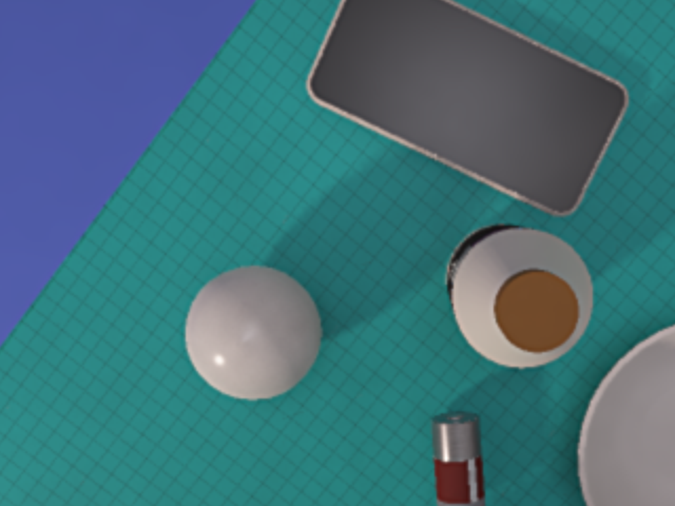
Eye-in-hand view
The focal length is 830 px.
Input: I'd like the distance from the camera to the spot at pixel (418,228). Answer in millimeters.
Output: About 438 millimeters.
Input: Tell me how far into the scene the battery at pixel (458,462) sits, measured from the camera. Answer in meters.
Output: Its depth is about 0.417 meters.
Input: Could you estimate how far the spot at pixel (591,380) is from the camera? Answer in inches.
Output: That's 17.1 inches.
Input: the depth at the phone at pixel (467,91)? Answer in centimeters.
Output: 42.4 centimeters, roughly.
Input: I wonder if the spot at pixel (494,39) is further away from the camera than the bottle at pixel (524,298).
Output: Yes
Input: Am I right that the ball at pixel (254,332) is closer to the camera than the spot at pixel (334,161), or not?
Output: Yes
